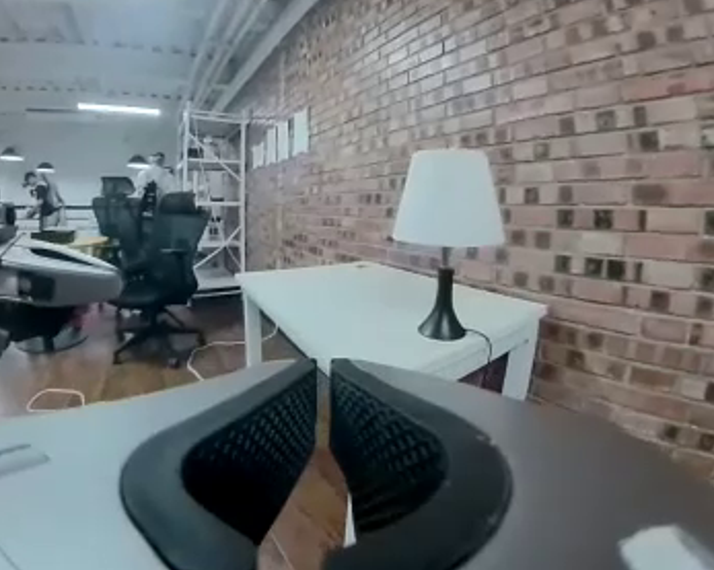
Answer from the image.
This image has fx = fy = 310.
the camera and the point at (482, 93) more than 2 ft apart? Yes
the camera and the point at (348, 165) more than 2 ft apart? Yes
the camera and the point at (182, 33) more than 20 ft apart? No
the camera and the point at (118, 46) more than 5 ft apart? Yes
the camera and the point at (507, 116) more than 5 ft apart? No
the camera and the point at (105, 17) more than 3 ft apart? Yes
What's the range from the camera to the point at (385, 60) in feet? 3.7 ft
